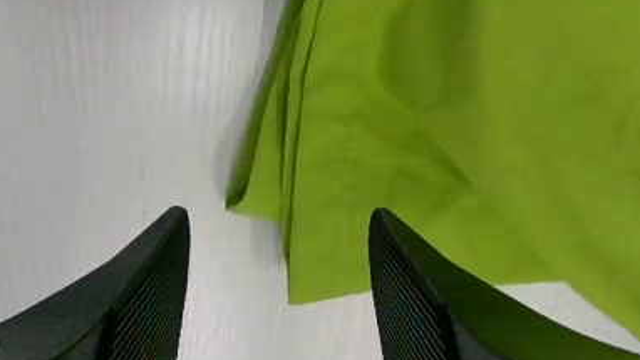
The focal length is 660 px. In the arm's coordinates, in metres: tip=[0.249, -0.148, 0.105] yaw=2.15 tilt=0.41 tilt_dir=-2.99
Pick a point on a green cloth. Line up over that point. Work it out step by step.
Green cloth: pixel (552, 44)
Going straight down, the gripper lands at: (230, 66)
Error right in the image ≈ 0.101 m
Error up in the image ≈ 0.015 m
Image right, in the arm's axes = (cos(yaw), sin(yaw)) = (cos(2.15), sin(2.15)) = (-0.547, 0.837)
Image up, in the arm's axes = (-sin(yaw), cos(yaw)) = (-0.837, -0.547)
Move = error right · image right + error up · image up = 0.101 · (-0.547, 0.837) + 0.015 · (-0.837, -0.547) = (-0.068, 0.076) m
Goal = tip + move = (0.249, -0.148) + (-0.068, 0.076) = (0.181, -0.072) m
Length of the move = √((-0.068)² + 0.076²) = 0.102 m
Already lined up (within 0.02 m)? 0.102 ≥ 0.02, so no
